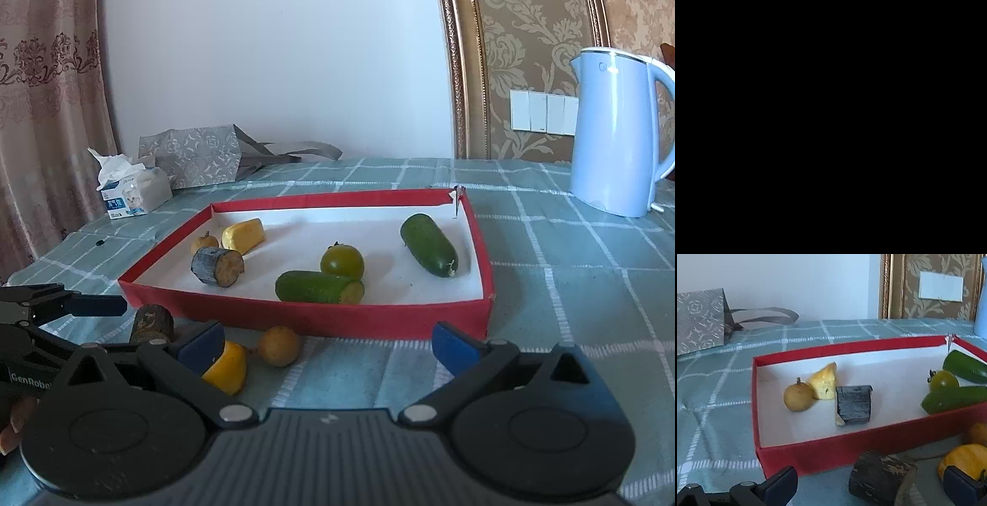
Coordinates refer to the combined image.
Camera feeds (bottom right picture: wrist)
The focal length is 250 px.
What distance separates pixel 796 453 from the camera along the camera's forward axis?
0.17m

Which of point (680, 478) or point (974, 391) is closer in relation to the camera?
point (680, 478)

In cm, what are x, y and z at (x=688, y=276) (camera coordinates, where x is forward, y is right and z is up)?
(65.9, -46.7, 33.4)

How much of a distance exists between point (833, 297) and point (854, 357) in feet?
1.62

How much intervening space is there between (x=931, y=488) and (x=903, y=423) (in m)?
0.05

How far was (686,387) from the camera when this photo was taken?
32.9cm

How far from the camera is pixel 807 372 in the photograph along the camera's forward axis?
34.1 cm

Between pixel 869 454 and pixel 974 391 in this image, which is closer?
pixel 869 454

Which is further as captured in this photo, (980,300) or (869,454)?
(980,300)

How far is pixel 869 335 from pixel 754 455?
37.6 centimetres

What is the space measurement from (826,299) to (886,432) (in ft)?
2.23

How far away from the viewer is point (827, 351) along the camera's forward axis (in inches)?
13.75

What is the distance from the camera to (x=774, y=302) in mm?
761

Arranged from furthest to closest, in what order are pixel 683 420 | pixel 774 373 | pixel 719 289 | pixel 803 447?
pixel 719 289 → pixel 774 373 → pixel 683 420 → pixel 803 447

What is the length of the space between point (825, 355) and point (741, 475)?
20.9 centimetres

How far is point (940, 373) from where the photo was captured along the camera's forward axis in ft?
0.88

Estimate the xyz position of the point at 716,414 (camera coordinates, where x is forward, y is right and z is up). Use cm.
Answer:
(26.3, -13.2, -3.5)

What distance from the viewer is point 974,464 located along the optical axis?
14.7 centimetres

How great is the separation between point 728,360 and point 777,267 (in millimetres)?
433

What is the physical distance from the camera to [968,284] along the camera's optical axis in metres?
0.76

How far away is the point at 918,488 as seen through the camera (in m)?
0.16

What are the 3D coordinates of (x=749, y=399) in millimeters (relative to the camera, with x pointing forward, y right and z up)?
(291, -100, -21)

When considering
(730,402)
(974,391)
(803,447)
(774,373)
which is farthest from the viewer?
(774,373)
